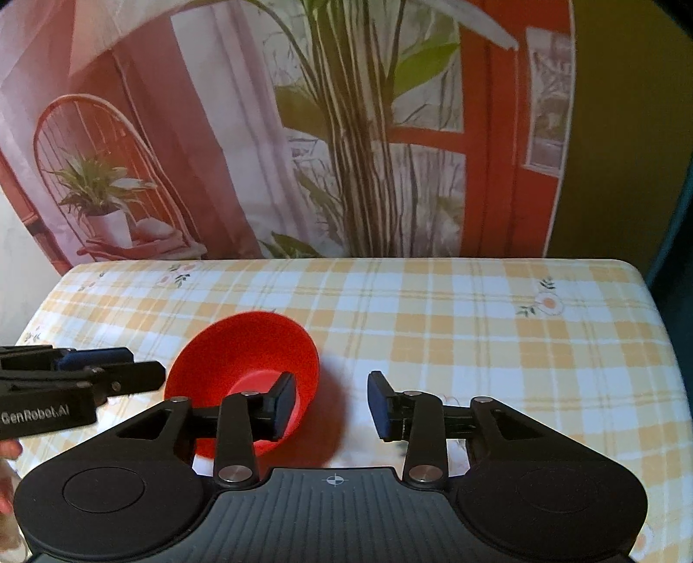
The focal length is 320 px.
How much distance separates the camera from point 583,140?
0.209m

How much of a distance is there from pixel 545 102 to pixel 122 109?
489 mm

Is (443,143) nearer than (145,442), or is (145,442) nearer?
(145,442)

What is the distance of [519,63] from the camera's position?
18.2cm

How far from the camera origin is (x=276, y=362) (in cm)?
24.5

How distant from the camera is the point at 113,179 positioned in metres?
0.413

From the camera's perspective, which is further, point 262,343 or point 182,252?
point 182,252

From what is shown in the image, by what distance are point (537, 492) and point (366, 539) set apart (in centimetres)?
3.4

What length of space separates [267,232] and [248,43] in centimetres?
25.5

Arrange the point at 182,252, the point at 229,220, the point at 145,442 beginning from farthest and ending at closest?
1. the point at 182,252
2. the point at 229,220
3. the point at 145,442

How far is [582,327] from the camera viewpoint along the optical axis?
0.711ft

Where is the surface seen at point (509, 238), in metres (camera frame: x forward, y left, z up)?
(0.314, -0.196, 0.070)

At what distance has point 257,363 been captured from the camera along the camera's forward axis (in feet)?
0.820

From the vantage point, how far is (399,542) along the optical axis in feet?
0.129

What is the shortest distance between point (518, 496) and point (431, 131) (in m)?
0.298

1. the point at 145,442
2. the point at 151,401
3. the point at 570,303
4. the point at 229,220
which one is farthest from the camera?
the point at 229,220

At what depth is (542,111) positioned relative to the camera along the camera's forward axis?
206 millimetres

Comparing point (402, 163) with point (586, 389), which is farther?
point (402, 163)

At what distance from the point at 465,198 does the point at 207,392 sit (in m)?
0.297

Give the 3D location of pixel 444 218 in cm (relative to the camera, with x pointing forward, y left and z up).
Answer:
(32.4, -12.1, 8.9)

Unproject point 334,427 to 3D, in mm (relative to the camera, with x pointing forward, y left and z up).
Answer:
(216, -3, -88)

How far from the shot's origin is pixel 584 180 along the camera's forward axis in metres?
0.238

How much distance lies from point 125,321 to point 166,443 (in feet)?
1.176
